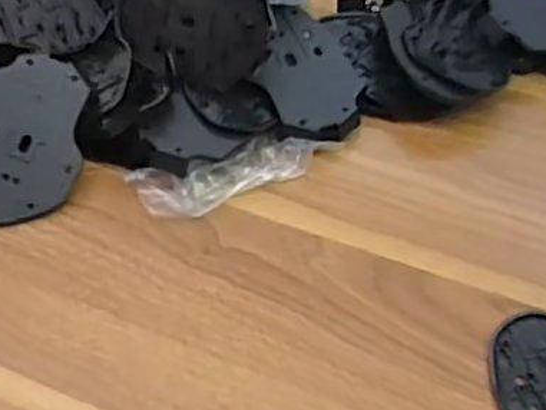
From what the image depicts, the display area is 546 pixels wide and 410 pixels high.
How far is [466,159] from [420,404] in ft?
0.60

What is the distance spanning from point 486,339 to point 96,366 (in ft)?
0.70

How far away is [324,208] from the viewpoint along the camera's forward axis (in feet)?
1.72

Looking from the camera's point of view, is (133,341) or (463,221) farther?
(463,221)

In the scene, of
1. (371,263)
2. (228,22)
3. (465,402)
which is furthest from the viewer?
(228,22)

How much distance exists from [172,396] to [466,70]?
0.29m

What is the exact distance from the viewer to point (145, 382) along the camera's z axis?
1.487ft

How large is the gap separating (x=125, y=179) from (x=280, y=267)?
0.385ft

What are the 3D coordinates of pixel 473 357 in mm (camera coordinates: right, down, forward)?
(107, 82, 461)

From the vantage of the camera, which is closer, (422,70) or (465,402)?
(465,402)

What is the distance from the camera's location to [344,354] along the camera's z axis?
46.2 cm

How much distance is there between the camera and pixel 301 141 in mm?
550

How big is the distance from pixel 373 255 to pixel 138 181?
0.16 m

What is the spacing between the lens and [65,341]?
0.47 m

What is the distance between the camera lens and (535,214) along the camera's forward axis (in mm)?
537

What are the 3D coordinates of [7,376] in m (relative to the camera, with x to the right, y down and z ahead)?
(-0.146, 0.094, 0.455)

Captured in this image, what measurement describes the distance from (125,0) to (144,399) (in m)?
0.28

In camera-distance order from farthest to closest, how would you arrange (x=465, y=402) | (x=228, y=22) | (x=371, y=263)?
(x=228, y=22) > (x=371, y=263) > (x=465, y=402)

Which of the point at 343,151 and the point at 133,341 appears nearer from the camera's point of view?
the point at 133,341

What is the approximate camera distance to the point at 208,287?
48.9cm

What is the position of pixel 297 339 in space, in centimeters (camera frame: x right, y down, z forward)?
(1.3, 7.4, 46.7)

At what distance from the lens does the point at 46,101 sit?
53.7 centimetres

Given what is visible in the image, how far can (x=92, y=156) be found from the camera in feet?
1.76
